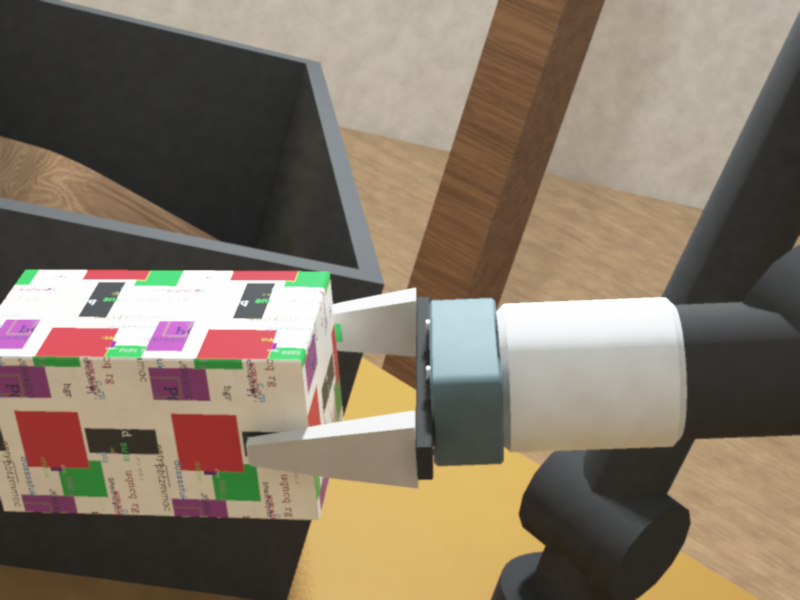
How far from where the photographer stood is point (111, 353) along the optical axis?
50.8 cm

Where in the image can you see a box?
(162, 390)

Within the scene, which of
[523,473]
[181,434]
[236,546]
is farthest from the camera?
[523,473]

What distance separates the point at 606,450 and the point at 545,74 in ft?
5.51

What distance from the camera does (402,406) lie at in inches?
42.73

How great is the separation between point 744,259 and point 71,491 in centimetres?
39.4

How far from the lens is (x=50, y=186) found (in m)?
0.84

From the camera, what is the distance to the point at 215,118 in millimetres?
1083

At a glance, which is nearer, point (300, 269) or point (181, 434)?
point (181, 434)

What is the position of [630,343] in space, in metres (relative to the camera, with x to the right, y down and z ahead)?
(0.087, 0.017, 0.518)

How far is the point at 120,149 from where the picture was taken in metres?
1.08

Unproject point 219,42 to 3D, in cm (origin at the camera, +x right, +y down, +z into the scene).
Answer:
(-14.0, -19.9, 105.7)

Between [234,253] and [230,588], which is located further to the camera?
[230,588]

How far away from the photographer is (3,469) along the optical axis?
539 millimetres

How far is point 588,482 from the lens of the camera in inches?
31.89

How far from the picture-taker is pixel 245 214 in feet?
3.69

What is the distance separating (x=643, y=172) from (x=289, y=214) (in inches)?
137.34

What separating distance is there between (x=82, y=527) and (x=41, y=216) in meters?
0.19
